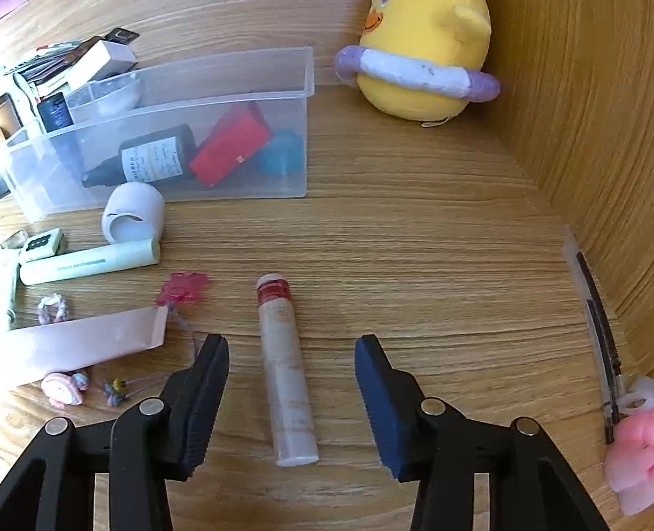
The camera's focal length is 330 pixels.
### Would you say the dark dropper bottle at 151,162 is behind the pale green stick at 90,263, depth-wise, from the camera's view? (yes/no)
Yes

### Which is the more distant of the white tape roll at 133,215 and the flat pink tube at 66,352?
The white tape roll

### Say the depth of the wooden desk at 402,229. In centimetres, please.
19.3 centimeters

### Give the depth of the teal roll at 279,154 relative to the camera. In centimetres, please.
18.8 centimeters

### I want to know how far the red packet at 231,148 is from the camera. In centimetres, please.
18.3 centimeters

